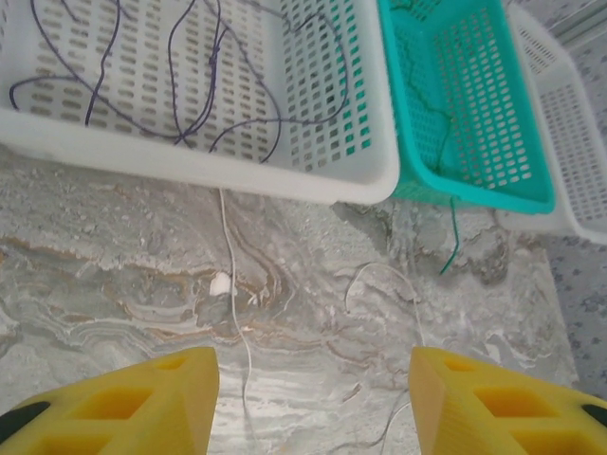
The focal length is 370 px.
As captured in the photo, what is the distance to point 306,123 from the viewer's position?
31.9 cm

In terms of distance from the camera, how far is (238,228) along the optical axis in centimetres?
29.6

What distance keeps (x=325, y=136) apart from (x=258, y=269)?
120 mm

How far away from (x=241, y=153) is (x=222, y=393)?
0.606ft

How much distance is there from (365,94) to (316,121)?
1.75 inches

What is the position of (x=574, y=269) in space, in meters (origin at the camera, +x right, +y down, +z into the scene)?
(0.470, 0.073, 0.650)

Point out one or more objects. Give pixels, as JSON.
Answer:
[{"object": "pale wire", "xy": [233, 311]}]

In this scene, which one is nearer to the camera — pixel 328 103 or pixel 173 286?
pixel 173 286

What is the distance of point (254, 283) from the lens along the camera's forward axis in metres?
0.292

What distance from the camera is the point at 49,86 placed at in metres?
0.236

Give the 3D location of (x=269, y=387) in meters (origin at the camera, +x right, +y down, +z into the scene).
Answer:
(-0.029, 0.119, 0.277)

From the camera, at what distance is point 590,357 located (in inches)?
24.41

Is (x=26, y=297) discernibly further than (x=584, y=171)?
No

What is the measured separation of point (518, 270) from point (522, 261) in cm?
2.4

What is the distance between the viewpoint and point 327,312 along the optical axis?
32.6 centimetres

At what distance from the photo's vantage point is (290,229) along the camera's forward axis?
326 mm

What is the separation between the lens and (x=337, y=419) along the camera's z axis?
30.3cm

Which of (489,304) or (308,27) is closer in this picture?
(308,27)
